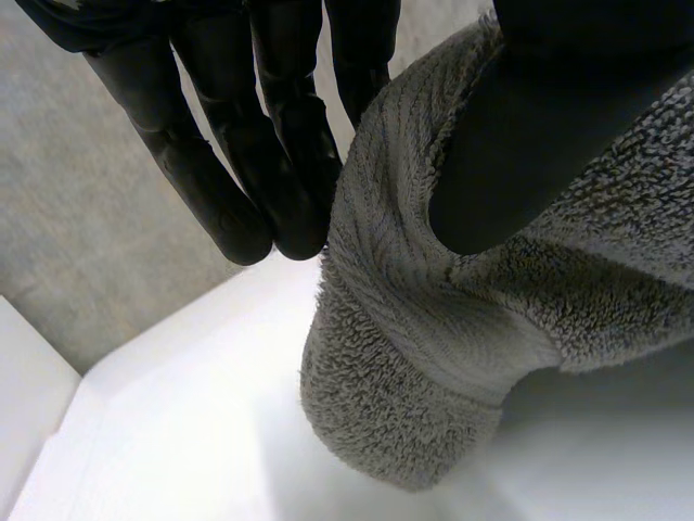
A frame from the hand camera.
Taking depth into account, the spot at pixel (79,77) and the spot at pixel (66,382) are 40 cm apart.
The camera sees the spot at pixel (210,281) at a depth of 66 cm.
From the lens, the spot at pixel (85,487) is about 36 cm away.
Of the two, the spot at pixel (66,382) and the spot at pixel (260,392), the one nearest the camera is the spot at pixel (260,392).
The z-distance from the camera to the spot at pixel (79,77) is 54 cm.
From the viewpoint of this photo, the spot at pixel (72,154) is 56 cm away.
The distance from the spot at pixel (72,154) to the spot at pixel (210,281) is 25 cm.
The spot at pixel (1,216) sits 55 cm from the camera.
